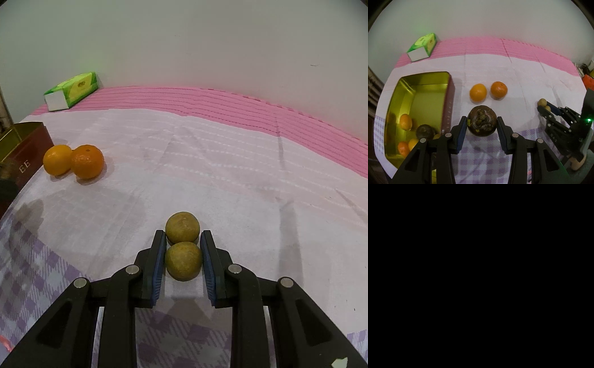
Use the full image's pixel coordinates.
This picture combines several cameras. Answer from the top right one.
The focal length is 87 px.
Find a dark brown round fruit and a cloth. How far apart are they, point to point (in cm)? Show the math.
Dark brown round fruit: at (482, 122), depth ~ 10.0 cm
Cloth: at (523, 79), depth ~ 23.5 cm
Difference across the image ~ 14.9 cm
Depth difference = 23.5 - 10.0 = 13.5 cm
Straight-line distance = sqrt(difference across the image**2 + depth difference**2) = sqrt(14.9**2 + 13.5**2) = 20.1 cm
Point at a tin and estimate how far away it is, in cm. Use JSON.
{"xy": [448, 99], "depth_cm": 15.6}
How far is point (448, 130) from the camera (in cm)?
14.4
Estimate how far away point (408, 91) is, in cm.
19.6
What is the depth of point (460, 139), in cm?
7.7
